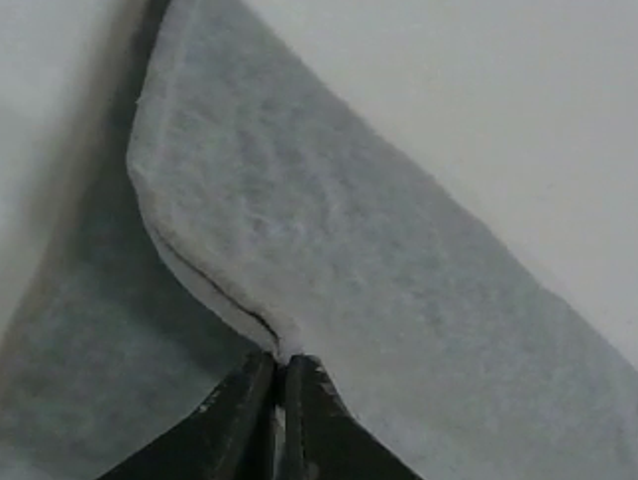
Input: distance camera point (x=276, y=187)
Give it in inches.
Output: 11 inches, roughly.
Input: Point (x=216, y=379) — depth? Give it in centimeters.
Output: Somewhere near 26 centimeters.
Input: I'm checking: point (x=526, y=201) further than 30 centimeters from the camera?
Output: Yes
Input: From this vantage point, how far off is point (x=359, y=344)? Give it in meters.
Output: 0.31 meters from the camera.
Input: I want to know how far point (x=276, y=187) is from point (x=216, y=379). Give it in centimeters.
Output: Estimated: 7 centimeters.
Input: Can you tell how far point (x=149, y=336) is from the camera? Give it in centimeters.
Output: Depth: 24 centimeters.
